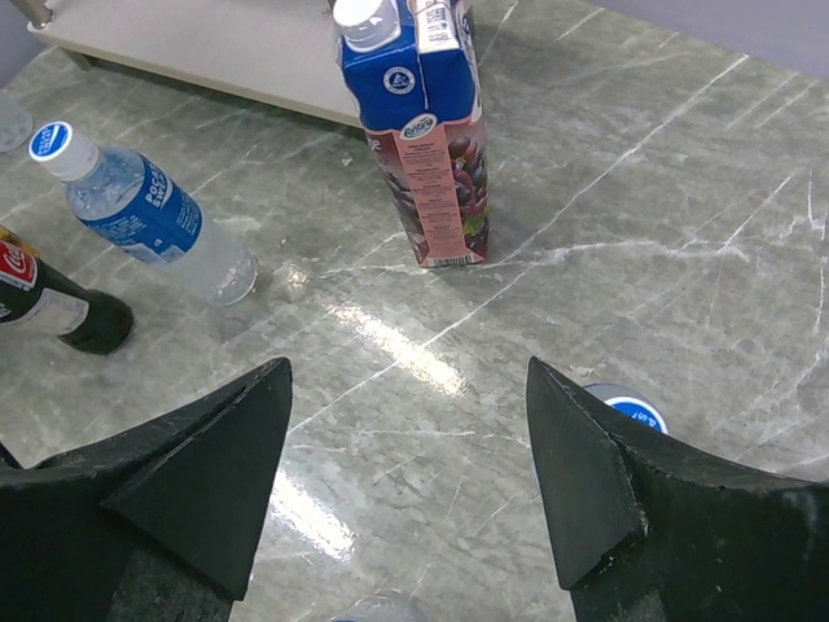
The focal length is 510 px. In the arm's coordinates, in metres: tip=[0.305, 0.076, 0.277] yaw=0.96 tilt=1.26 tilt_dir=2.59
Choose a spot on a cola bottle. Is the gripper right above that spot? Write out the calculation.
Cola bottle: at (42, 301)
Spot straight below the gripper: (483, 460)
Error right in the image ≈ -0.339 m
Error up in the image ≈ 0.115 m
Image right, in the arm's axes = (cos(yaw), sin(yaw)) = (cos(0.96), sin(0.96)) = (0.574, 0.819)
Image up, in the arm's axes = (-sin(yaw), cos(yaw)) = (-0.819, 0.574)
Move = error right · image right + error up · image up = -0.339 · (0.574, 0.819) + 0.115 · (-0.819, 0.574) = (-0.289, -0.212) m
New position = tip + move = (0.305, 0.076) + (-0.289, -0.212) = (0.016, -0.136) m
Length of the move = √((-0.289)² + (-0.212)²) = 0.358 m
Lined up (within 0.02 m)? 0.358 ≥ 0.02, so no
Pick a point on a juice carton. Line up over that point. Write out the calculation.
Juice carton: at (407, 58)
Spot straight below the gripper: (483, 460)
Error right in the image ≈ -0.013 m
Error up in the image ≈ 0.170 m
Image right, in the arm's axes = (cos(yaw), sin(yaw)) = (cos(0.96), sin(0.96)) = (0.574, 0.819)
Image up, in the arm's axes = (-sin(yaw), cos(yaw)) = (-0.819, 0.574)
Move = error right · image right + error up · image up = -0.013 · (0.574, 0.819) + 0.170 · (-0.819, 0.574) = (-0.147, 0.087) m
New position = tip + move = (0.305, 0.076) + (-0.147, 0.087) = (0.158, 0.163) m
Length of the move = √((-0.147)² + 0.087²) = 0.171 m
Lined up to begin with (within 0.02 m)? 0.171 ≥ 0.02, so no
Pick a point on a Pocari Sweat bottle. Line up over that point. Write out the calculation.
Pocari Sweat bottle: at (119, 193)
Spot straight below the gripper: (483, 460)
Error right in the image ≈ -0.221 m
Error up in the image ≈ 0.155 m
Image right, in the arm's axes = (cos(yaw), sin(yaw)) = (cos(0.96), sin(0.96)) = (0.574, 0.819)
Image up, in the arm's axes = (-sin(yaw), cos(yaw)) = (-0.819, 0.574)
Move = error right · image right + error up · image up = -0.221 · (0.574, 0.819) + 0.155 · (-0.819, 0.574) = (-0.254, -0.092) m
New position = tip + move = (0.305, 0.076) + (-0.254, -0.092) = (0.051, -0.016) m
Length of the move = √((-0.254)² + (-0.092)²) = 0.270 m
Lined up to begin with (within 0.02 m)? 0.270 ≥ 0.02, so no
